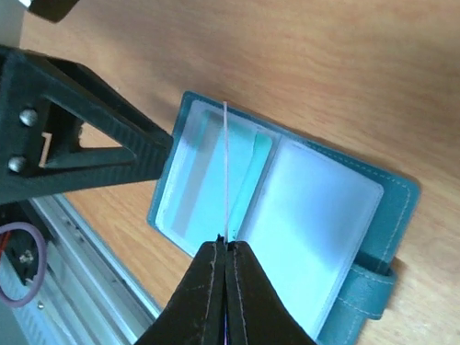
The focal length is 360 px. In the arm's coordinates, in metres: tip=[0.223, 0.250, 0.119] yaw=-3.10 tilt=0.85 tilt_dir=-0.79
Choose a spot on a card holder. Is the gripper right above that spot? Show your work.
Card holder: pixel (322, 224)
Spot straight below the gripper: (345, 226)
Error right in the image ≈ -0.012 m
Error up in the image ≈ -0.001 m
Image right, in the arm's axes = (cos(yaw), sin(yaw)) = (cos(-3.10), sin(-3.10)) = (-0.999, -0.042)
Image up, in the arm's axes = (-sin(yaw), cos(yaw)) = (0.042, -0.999)
Move = error right · image right + error up · image up = -0.012 · (-0.999, -0.042) + (-0.001) · (0.042, -0.999) = (0.012, 0.002) m
Goal = tip + move = (0.223, 0.250) + (0.012, 0.002) = (0.235, 0.252) m
Length of the move = √(0.012² + 0.002²) = 0.012 m
Lined up (within 0.02 m)? 0.012 < 0.02, so yes
